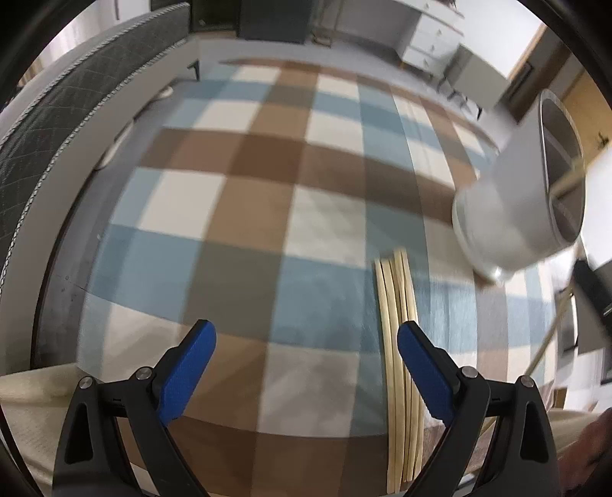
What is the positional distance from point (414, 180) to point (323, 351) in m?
0.194

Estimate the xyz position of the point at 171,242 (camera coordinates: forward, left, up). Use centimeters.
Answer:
(15.7, 10.0, 1.4)

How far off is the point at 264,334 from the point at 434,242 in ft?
0.551

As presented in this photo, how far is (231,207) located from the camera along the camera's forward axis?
0.574ft

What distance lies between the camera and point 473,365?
15.8cm

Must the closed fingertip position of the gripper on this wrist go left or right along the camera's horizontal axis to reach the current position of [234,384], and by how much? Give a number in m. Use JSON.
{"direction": "left", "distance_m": 0.045}

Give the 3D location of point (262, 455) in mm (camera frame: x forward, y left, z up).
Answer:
(115, 28, -128)

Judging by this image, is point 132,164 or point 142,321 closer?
point 142,321

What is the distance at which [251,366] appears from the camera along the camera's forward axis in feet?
0.450

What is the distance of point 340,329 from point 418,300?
0.070m

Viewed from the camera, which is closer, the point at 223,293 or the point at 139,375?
the point at 139,375

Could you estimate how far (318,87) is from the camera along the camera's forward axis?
0.874ft

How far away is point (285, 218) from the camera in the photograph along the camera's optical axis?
0.587 feet

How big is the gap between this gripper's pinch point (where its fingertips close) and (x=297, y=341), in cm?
2.5

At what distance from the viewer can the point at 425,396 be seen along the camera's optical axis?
7.3cm

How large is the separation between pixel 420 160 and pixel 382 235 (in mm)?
133

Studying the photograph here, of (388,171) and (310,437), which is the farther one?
(388,171)

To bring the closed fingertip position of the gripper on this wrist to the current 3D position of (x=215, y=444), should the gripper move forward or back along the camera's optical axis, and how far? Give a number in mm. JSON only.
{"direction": "back", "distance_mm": 18}

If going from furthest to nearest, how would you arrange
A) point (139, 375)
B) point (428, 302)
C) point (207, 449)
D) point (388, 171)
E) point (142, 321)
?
point (388, 171) > point (428, 302) > point (142, 321) > point (207, 449) > point (139, 375)

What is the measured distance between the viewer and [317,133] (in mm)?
223

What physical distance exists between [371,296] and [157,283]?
15.6 centimetres

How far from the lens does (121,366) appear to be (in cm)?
11.7

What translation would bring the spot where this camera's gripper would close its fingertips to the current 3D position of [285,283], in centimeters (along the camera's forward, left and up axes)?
(3.0, 1.3, 1.9)

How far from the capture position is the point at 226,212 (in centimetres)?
17.3

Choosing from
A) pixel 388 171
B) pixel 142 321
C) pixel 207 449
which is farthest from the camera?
pixel 388 171

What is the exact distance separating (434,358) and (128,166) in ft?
0.923

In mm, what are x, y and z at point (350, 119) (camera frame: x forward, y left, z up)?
(244, -54, 170)
